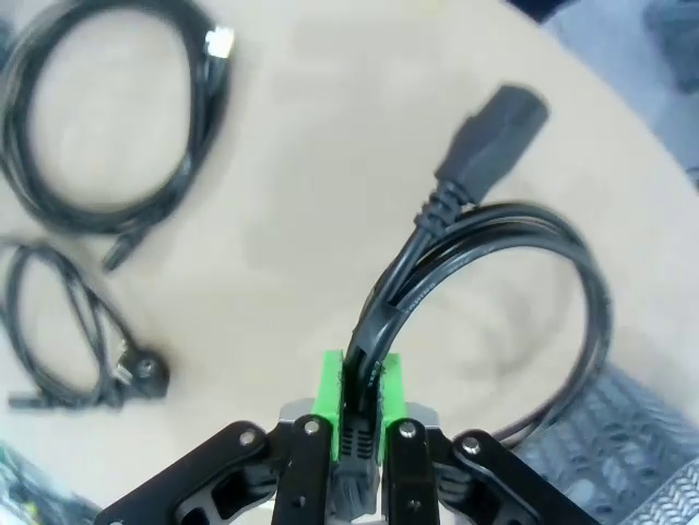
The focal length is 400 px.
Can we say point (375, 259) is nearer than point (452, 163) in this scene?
No

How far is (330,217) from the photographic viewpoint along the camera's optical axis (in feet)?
0.72

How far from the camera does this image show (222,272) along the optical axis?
9.11 inches

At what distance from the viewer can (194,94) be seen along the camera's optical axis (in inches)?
7.36

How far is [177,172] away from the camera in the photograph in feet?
0.66

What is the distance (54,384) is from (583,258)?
1.281 ft

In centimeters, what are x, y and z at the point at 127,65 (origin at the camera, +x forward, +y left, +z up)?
(18.7, 13.5, 12.1)

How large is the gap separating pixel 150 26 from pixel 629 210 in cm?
31.7

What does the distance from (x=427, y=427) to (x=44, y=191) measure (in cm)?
27.3

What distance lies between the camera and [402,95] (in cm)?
19.5

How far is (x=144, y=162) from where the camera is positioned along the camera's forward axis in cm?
20.8

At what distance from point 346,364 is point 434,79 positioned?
15.3 centimetres

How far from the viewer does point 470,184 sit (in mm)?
117

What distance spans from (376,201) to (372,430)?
4.99 inches

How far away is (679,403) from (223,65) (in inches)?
17.77

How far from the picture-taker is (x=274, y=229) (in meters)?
0.22

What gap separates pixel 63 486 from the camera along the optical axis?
1.060ft

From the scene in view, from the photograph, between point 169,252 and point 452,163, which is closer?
point 452,163

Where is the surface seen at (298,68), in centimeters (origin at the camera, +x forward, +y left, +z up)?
(19.1, 2.9, 10.6)

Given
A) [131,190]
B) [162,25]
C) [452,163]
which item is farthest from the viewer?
[131,190]

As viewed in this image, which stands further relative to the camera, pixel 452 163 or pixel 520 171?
pixel 520 171

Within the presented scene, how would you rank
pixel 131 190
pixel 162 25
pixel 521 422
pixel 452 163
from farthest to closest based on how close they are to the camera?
pixel 521 422
pixel 131 190
pixel 162 25
pixel 452 163

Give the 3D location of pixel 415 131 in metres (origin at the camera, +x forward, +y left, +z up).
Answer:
(0.202, -0.033, 0.074)
